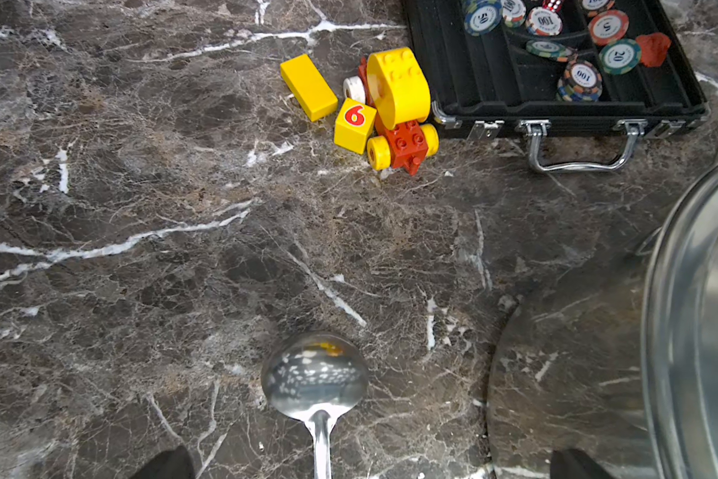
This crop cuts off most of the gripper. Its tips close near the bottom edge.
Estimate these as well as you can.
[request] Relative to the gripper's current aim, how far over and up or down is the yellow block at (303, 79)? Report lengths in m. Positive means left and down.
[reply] 0.062, -0.068
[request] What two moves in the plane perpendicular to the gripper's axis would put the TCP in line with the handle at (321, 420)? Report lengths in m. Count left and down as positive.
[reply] 0.030, 0.100
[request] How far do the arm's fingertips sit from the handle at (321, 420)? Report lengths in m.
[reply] 0.143
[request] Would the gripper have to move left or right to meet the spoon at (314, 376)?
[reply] left
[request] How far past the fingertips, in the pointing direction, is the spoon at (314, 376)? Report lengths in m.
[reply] 0.118
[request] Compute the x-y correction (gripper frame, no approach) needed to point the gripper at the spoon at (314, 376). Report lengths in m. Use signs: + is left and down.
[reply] 0.036, 0.085
